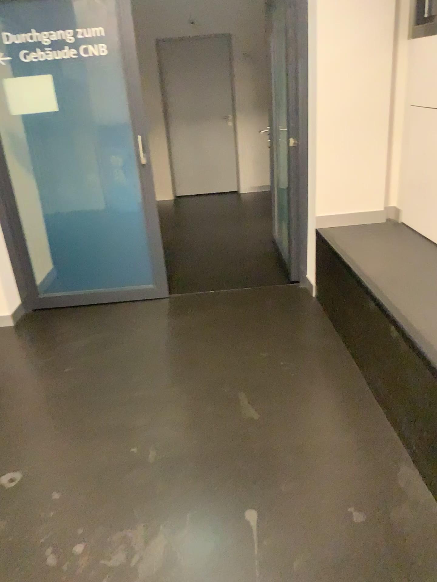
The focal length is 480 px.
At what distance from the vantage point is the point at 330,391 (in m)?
2.32

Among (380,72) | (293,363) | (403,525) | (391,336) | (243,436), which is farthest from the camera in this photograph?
(380,72)

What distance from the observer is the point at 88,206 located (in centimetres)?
327

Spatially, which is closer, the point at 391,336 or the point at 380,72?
the point at 391,336

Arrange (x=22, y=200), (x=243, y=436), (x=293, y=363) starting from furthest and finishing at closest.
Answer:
(x=22, y=200), (x=293, y=363), (x=243, y=436)

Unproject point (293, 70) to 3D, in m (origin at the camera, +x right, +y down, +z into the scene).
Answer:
(0.47, -1.33, 3.02)

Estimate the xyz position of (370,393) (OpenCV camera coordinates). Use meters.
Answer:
(0.72, 0.51, 2.26)

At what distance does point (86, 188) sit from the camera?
321cm

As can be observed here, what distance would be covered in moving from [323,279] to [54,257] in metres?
2.40

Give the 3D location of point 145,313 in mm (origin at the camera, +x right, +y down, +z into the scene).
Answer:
(-486, 197, 3279)

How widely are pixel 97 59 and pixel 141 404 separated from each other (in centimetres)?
204

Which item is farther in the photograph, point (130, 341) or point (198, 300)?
point (198, 300)

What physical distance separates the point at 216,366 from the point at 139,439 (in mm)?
648

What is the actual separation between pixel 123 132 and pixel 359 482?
2.40 meters

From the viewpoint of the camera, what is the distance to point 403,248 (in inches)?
105

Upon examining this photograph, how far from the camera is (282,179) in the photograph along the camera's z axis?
3477mm

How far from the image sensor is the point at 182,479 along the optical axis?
1.88 m

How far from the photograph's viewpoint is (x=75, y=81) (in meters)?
2.95

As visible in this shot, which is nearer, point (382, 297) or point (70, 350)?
point (382, 297)

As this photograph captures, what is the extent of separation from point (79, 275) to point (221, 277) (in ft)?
3.73

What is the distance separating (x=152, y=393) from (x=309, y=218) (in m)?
1.49

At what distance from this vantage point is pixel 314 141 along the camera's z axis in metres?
2.94

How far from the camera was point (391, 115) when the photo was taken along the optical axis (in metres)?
2.92
